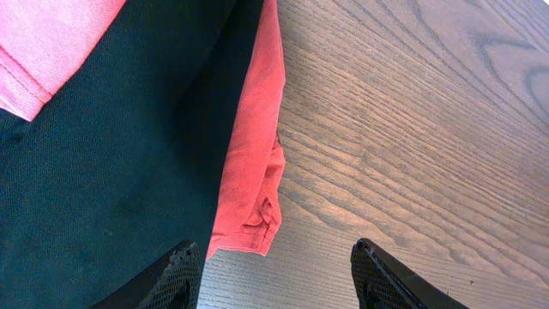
To line up with the black cloth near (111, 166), the gripper must shift left.
From the lens, the black cloth is about 17.1 cm away.
